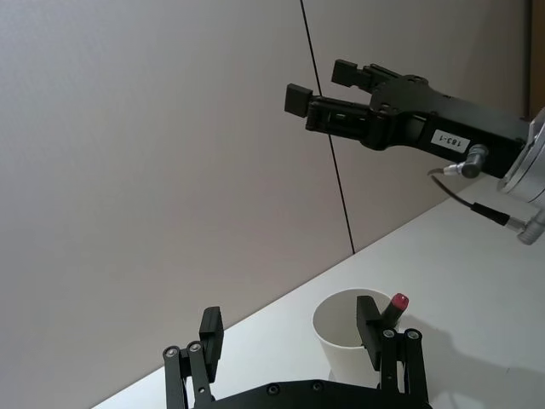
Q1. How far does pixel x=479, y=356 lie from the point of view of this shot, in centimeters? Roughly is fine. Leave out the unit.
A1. 39

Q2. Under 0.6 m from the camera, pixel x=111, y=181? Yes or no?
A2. Yes.

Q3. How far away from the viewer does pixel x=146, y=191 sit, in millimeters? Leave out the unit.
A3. 448

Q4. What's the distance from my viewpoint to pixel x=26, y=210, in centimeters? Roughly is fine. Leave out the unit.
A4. 39

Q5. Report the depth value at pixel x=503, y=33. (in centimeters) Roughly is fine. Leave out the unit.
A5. 74

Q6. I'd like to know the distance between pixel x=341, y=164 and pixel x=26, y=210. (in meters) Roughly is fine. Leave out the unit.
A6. 0.46

